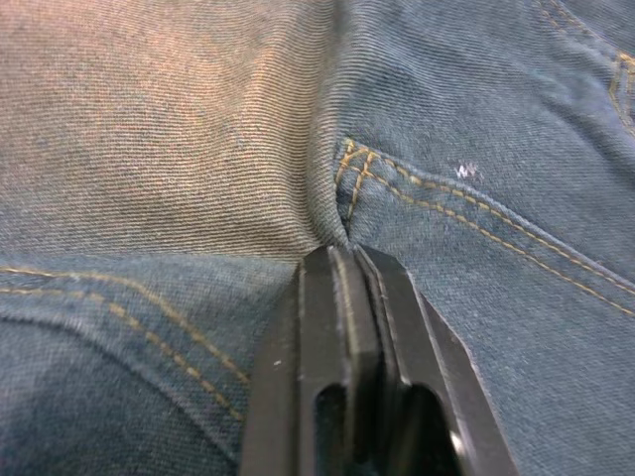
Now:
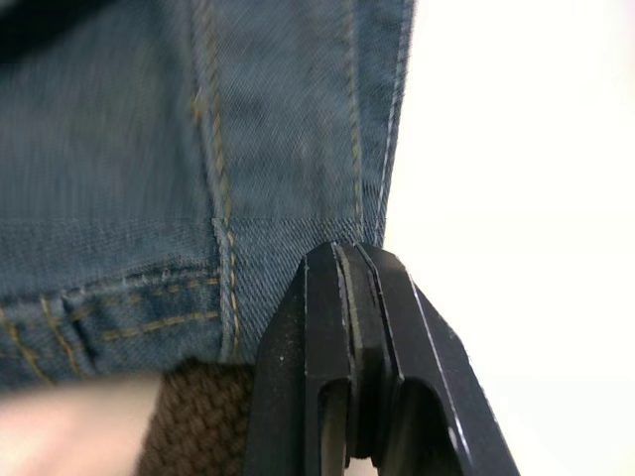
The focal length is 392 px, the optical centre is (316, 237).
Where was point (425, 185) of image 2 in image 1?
out of view
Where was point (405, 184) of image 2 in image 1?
out of view
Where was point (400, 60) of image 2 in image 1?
out of view
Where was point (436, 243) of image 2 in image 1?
out of view
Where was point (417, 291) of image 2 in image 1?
on the gripper
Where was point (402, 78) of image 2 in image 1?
out of view
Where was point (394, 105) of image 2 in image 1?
out of view
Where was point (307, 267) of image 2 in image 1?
on the gripper
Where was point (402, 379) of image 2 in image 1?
on the gripper
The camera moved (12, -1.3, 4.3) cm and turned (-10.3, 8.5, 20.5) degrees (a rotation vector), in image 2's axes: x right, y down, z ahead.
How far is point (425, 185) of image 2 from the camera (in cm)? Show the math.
Match in image 1: out of view, so can't triangulate
Depth: about 11.4 cm
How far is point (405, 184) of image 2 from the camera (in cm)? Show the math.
Match in image 1: out of view, so can't triangulate
Depth: about 11.2 cm
